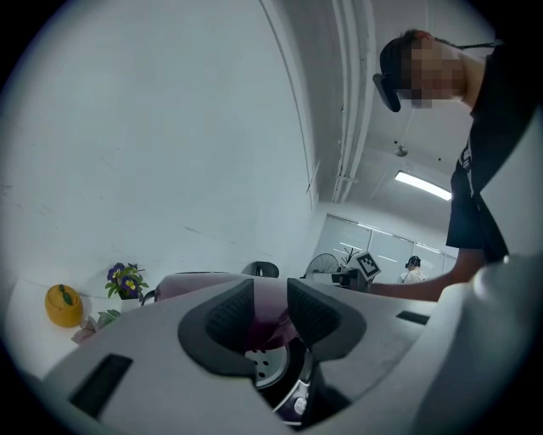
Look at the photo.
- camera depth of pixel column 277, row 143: 0.783 metres
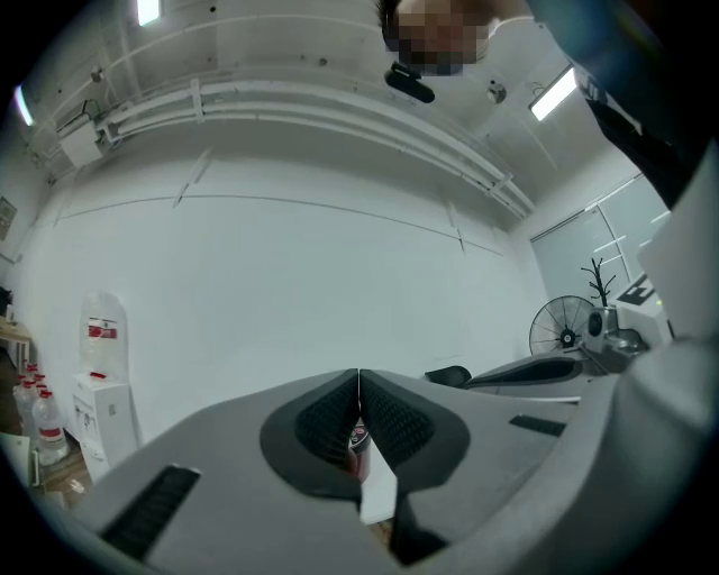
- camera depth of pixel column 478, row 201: 2.137 metres
